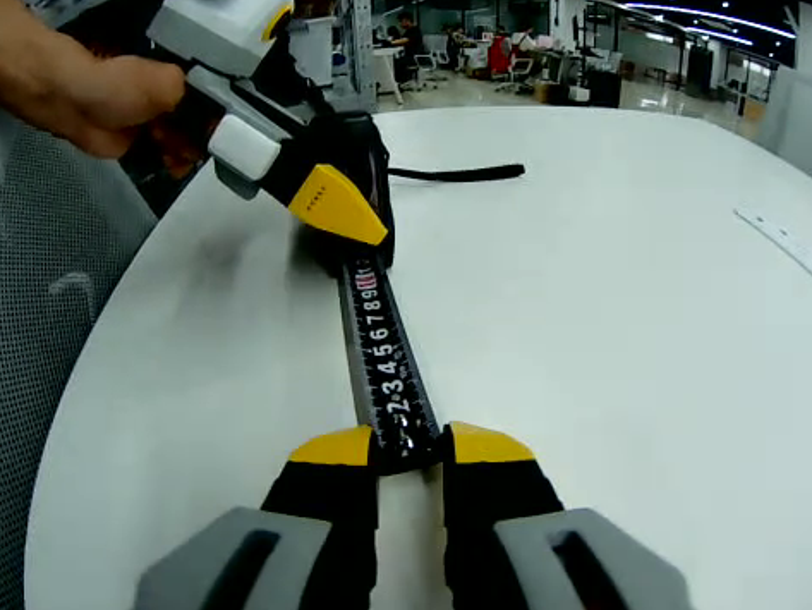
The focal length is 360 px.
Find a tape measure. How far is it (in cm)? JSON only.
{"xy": [392, 397], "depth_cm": 12.6}
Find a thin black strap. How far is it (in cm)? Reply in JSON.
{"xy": [502, 172], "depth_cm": 32.3}
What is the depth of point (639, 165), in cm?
36.4
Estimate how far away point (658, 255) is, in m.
0.218
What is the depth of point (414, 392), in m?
0.128
